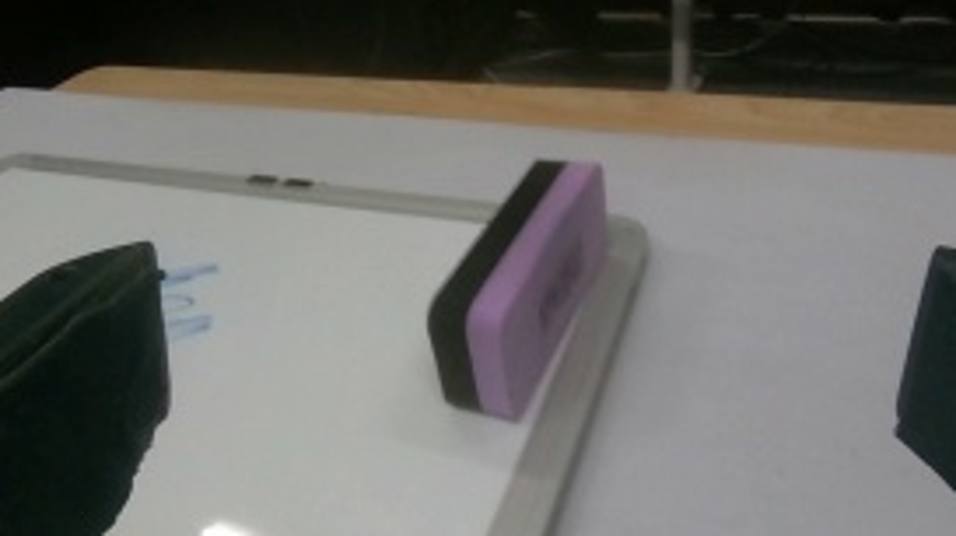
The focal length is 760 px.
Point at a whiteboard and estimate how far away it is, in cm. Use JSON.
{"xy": [334, 523], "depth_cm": 25.3}
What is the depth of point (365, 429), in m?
0.285
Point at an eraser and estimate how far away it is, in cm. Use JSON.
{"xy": [502, 310], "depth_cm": 25.2}
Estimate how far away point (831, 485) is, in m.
0.243
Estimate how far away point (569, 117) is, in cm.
52.8
